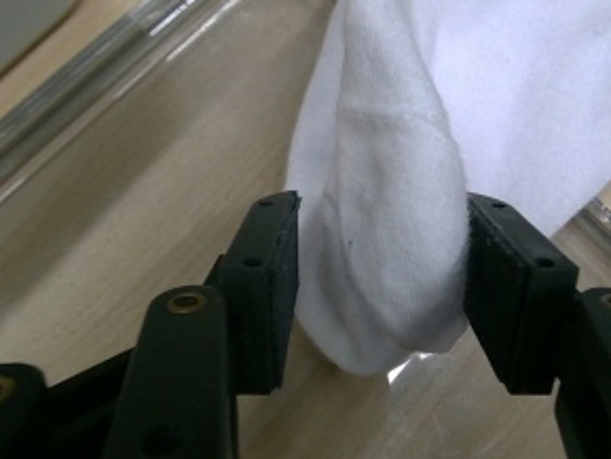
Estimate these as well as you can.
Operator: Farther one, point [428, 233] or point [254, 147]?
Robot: Point [254, 147]
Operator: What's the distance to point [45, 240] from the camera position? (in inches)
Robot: Approx. 4.7 inches
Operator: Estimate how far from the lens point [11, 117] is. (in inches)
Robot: Approx. 4.7 inches
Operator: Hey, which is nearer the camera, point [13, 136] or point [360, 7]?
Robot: Point [360, 7]
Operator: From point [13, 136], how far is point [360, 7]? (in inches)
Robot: Approx. 3.5 inches
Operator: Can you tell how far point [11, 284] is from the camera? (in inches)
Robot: Approx. 4.6 inches
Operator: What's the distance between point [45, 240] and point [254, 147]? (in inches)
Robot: Approx. 2.2 inches
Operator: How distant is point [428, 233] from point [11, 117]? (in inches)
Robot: Approx. 4.1 inches
